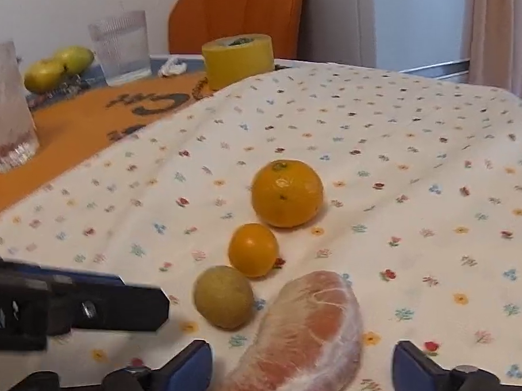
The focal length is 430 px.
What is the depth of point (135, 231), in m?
0.233
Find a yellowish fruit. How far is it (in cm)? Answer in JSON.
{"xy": [223, 296], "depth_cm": 17.6}
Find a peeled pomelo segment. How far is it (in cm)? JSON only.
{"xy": [303, 355], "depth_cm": 14.9}
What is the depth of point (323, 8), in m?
0.925
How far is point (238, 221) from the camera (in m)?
0.248
